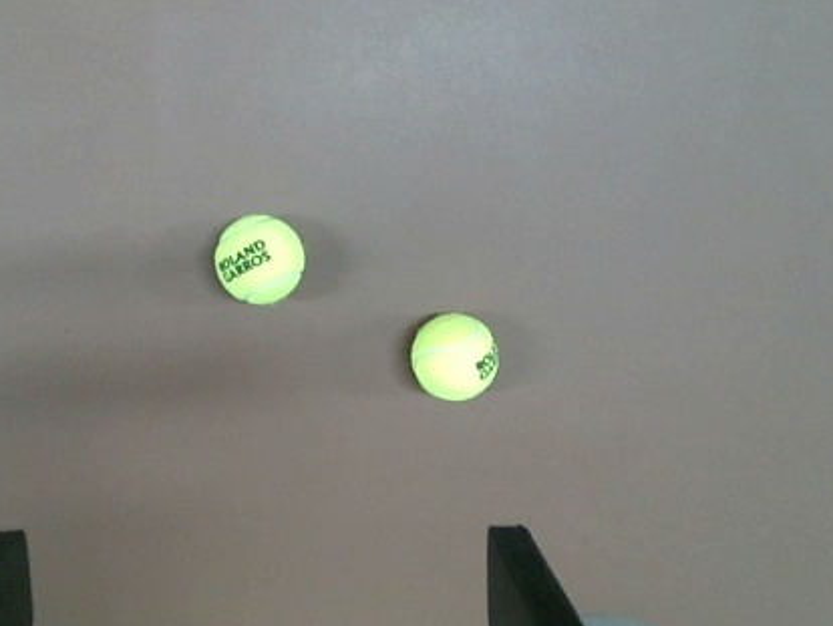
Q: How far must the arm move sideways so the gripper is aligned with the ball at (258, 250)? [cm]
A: 2.4 cm to the left
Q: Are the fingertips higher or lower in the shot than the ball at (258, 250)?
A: lower
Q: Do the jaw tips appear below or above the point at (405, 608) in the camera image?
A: above
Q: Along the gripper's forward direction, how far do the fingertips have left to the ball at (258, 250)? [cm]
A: 42.9 cm
